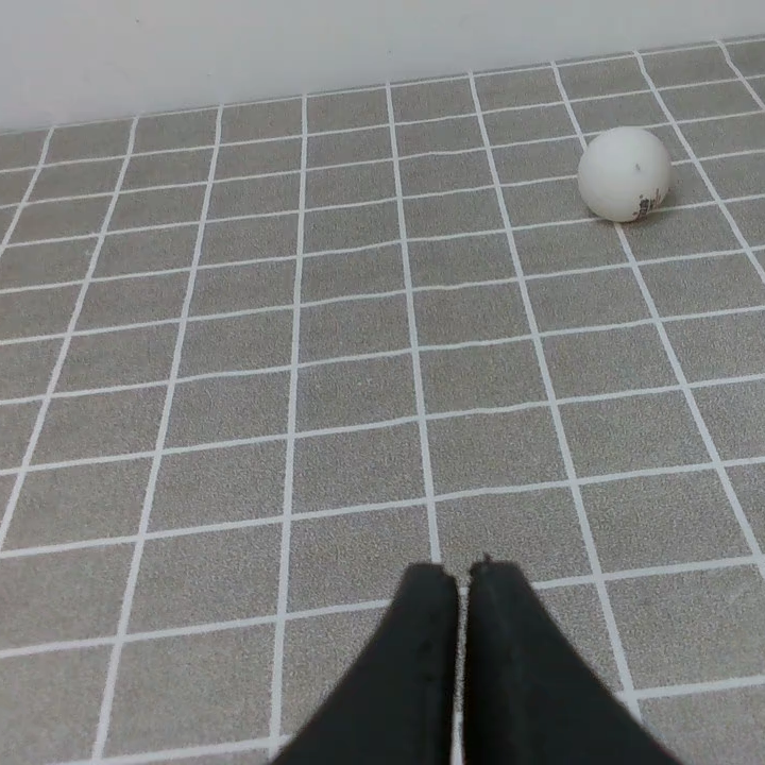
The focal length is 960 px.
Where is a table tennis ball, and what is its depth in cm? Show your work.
Location: (623, 163)
Edge pixels: (624, 126), (624, 221)
Span in the image = 221 - 126 = 95 px
Physical span ~ 4.1 cm
Depth = focal length * physical span / span in the image = 960 * 4.1 / 95 = 41.4 cm
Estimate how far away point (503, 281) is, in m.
0.400
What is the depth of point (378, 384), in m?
0.358
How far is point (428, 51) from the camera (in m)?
0.561
